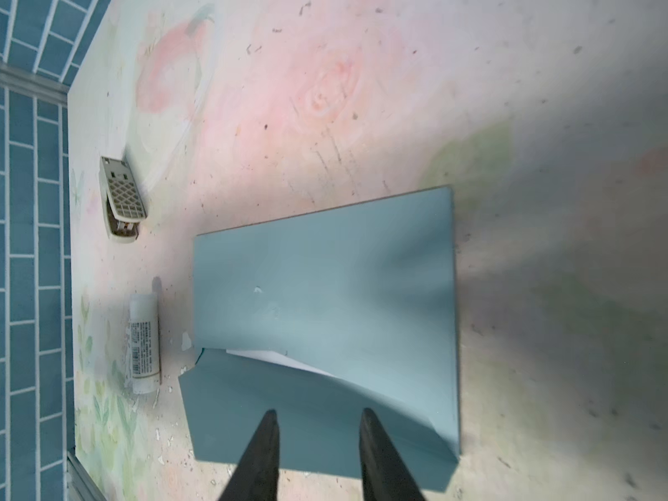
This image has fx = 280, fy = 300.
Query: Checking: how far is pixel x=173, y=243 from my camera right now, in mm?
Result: 281mm.
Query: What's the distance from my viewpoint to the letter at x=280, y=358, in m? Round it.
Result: Roughly 0.19m from the viewpoint.
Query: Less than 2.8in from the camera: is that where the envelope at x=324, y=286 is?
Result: no
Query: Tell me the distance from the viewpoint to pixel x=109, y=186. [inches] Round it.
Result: About 12in from the camera.
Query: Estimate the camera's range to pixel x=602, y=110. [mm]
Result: 103mm or so.
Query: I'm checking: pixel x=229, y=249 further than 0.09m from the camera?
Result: yes
